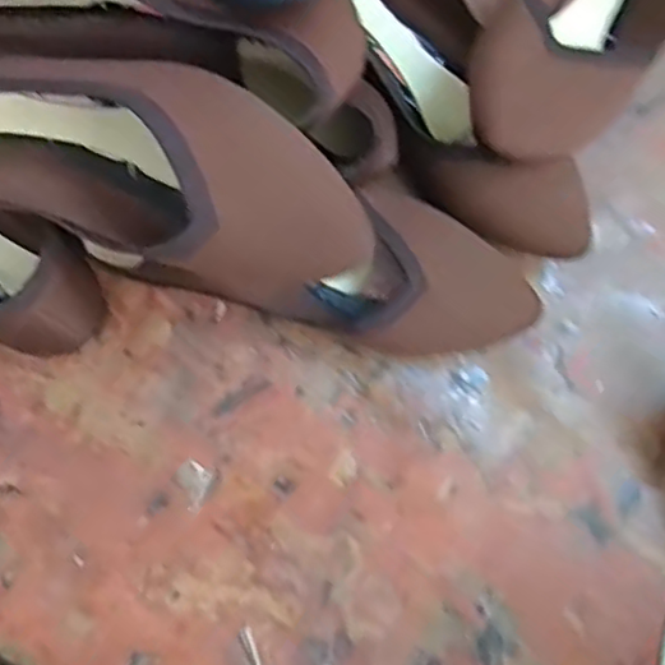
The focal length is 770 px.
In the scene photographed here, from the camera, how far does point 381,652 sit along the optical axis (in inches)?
15.81

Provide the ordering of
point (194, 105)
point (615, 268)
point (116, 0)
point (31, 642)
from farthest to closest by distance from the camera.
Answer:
point (615, 268)
point (31, 642)
point (116, 0)
point (194, 105)

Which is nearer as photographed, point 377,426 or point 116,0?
point 116,0

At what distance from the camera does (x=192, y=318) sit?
41.0cm

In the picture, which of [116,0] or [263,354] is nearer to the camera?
[116,0]

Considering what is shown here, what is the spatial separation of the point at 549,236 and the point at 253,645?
0.822 ft

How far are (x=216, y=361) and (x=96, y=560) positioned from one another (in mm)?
115

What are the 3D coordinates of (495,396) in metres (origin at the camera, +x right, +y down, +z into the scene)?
(0.086, 0.032, 0.422)

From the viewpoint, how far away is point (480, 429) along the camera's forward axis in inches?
16.51

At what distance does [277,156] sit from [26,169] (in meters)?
0.133

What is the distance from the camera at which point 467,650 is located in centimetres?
40.8

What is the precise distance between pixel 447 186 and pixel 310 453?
15.5 cm

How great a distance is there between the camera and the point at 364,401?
16.26 inches

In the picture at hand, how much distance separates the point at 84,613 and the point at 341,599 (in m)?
0.127

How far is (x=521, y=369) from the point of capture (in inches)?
16.62

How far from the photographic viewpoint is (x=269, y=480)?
406 millimetres

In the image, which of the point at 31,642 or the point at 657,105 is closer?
the point at 31,642

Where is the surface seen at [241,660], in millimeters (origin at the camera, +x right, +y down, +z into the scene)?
(-45, 158, 394)

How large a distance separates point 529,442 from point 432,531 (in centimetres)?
6.9

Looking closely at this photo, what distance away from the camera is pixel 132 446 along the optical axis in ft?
1.318

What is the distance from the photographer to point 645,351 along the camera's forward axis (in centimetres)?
43.1

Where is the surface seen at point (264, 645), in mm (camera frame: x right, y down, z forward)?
(-34, 152, 397)

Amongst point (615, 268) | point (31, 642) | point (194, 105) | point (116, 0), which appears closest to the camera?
point (194, 105)
